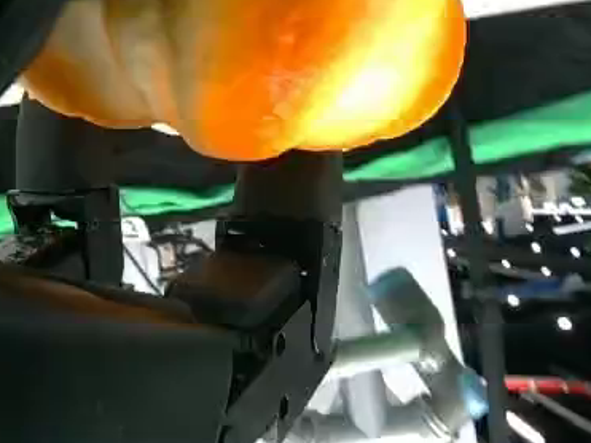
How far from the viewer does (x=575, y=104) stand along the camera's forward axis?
78.8cm

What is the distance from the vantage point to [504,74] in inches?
30.80

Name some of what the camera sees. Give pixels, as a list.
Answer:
- roll (276,27)

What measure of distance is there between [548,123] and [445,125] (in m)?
0.125

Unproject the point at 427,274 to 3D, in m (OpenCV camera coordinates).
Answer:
(0.424, 0.170, 2.112)

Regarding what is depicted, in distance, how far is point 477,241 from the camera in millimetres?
782

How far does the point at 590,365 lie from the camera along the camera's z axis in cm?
482.5

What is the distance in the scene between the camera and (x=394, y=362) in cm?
131.4

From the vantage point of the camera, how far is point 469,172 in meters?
0.796

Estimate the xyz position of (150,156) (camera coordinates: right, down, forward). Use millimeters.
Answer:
(-155, -69, 653)

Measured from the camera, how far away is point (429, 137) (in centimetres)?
79.4

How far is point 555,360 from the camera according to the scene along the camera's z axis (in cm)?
497.4
